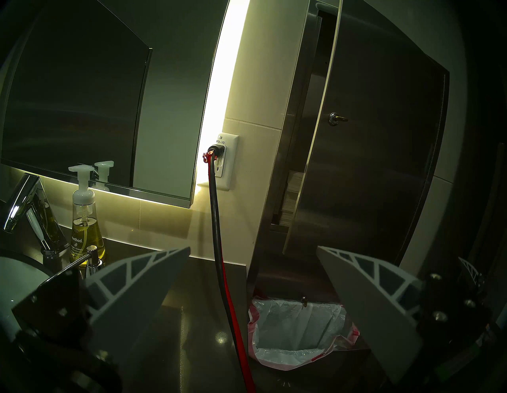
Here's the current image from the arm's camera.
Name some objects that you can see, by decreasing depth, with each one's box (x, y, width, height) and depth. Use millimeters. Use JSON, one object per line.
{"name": "paper towel stack", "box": [279, 171, 24, 56], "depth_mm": 429}
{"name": "white electrical outlet", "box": [198, 133, 40, 58], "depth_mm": 412}
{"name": "metal paper towel dispenser", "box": [248, 0, 201, 301], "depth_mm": 406}
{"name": "black plug", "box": [207, 145, 18, 14], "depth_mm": 368}
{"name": "clear soap dispenser bottle", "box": [69, 165, 36, 98], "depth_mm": 341}
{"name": "chrome faucet", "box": [39, 245, 64, 42], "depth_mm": 306}

